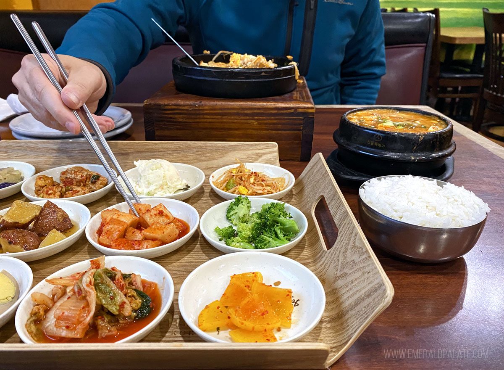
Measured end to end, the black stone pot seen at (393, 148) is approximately 12 cm.
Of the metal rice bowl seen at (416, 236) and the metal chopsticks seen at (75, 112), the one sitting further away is the metal chopsticks.
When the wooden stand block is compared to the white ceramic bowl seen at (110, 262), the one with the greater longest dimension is the wooden stand block.
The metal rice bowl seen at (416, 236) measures 9 cm across.
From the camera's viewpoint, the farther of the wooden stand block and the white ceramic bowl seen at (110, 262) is the wooden stand block.
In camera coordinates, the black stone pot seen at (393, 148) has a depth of 44 cm.
